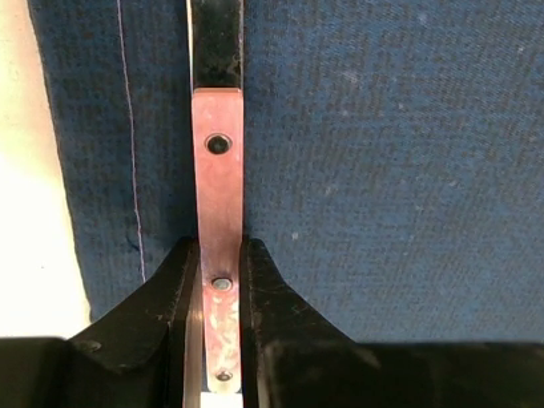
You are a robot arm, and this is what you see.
Seen from the camera, the dark-blue placemat @ (430, 104) lies at a depth of 0.129 metres.
The difference in camera distance, the spot at pixel (432, 326) minus the pink-handled metal utensil @ (216, 150), is 0.066 metres.
The estimated depth of the spot at pixel (95, 75) from the camera is 0.119 metres.
Relative to the camera, the spot at pixel (254, 225) sits at a depth of 0.152 metres.
The camera's distance to the spot at pixel (446, 285) comes out to 0.174 metres.
The camera sees the spot at pixel (117, 351) at a depth of 0.070 metres.
The camera is separated from the spot at pixel (132, 20) by 0.111 metres.
